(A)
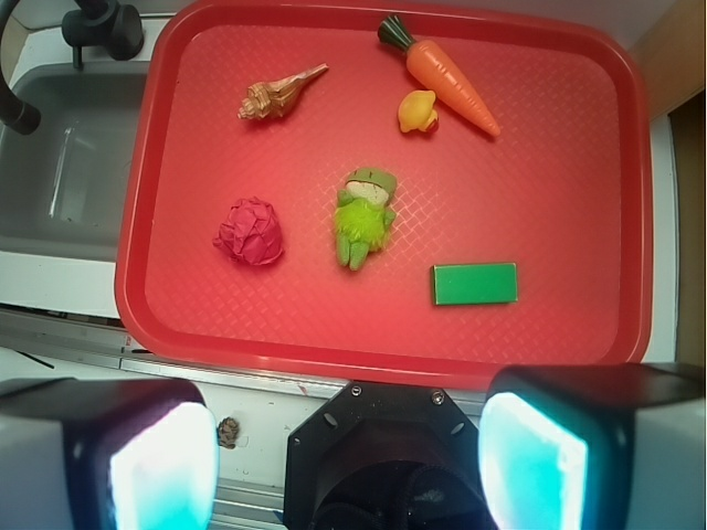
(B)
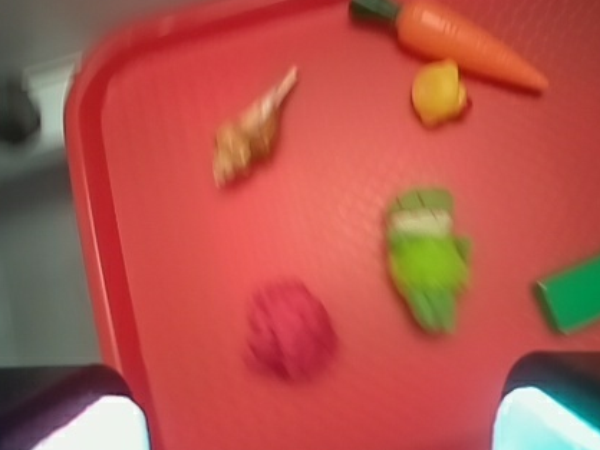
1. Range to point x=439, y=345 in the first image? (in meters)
Approximately 0.287 metres
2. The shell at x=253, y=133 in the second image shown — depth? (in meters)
Approximately 0.283 metres
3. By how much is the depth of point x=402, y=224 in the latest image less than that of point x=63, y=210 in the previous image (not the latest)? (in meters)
0.048 metres
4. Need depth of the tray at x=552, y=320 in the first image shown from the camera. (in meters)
Approximately 0.286 metres
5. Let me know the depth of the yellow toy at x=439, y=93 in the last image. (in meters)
Approximately 0.273 metres
